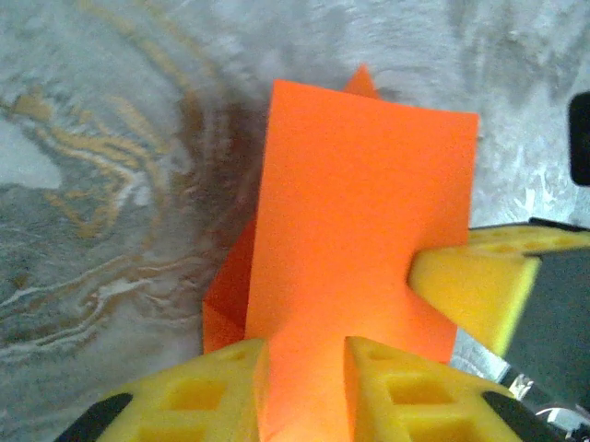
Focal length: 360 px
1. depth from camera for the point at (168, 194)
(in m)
Approx. 0.087m.
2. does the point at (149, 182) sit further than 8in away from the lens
No.
